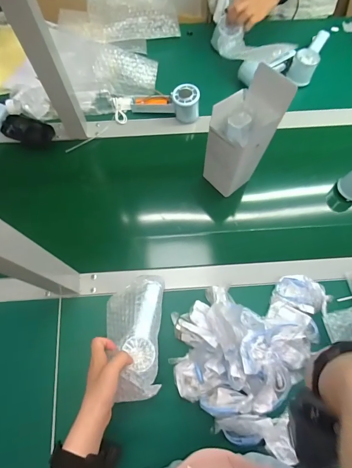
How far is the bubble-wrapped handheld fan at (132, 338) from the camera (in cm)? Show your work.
Endpoints: (136, 278), (132, 401)
Actual span ≈ 19.6 cm
Apparent span = √((136 − 132)² + (401 − 278)²) = 123 px
Focal length ≈ 310 px
Depth = focal length × actual span / apparent span = 310 × 19.6 / 123 = 49.4 cm
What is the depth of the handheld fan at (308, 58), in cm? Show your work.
Endpoints: (325, 30), (297, 86)
Actual span ≈ 14.8 cm
Apparent span = √((325 − 297)² + (86 − 30)²) = 63 px
Depth = focal length × actual span / apparent span = 310 × 14.8 / 63 = 72.8 cm
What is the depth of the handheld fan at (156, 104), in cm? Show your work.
Endpoints: (113, 104), (199, 103)
Actual span ≈ 18.9 cm
Apparent span = √((199 − 113)² + (104 − 103)²) = 86 px
Depth = focal length × actual span / apparent span = 310 × 18.9 / 86 = 68.1 cm
